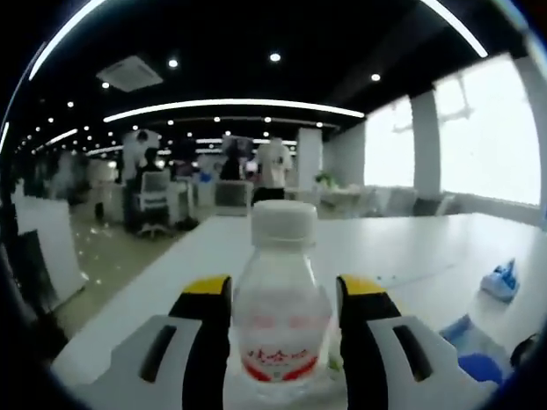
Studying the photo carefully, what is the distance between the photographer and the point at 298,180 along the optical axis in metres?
5.340

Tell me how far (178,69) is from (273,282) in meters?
3.623

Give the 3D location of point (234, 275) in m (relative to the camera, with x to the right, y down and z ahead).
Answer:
(-0.077, 0.137, 0.339)

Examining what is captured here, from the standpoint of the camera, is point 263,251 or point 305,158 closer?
point 263,251

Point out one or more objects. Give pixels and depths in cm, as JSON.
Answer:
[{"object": "white table", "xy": [416, 247], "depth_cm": 44.5}]

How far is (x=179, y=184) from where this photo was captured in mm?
3042

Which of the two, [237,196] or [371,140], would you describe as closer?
[237,196]

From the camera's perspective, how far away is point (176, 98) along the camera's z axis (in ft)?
10.648

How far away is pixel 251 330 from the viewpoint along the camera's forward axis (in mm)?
79

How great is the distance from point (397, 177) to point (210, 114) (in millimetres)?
4718

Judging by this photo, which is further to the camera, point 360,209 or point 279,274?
point 360,209

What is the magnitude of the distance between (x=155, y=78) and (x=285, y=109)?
10.978 ft

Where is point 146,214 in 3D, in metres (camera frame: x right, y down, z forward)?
(-1.811, 0.147, 2.210)

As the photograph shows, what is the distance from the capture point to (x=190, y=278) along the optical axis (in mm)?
309

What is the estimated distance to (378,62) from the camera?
1999 mm

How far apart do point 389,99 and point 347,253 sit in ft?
12.898

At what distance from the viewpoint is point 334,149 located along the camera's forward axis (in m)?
5.747

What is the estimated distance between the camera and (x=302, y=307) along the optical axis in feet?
0.263
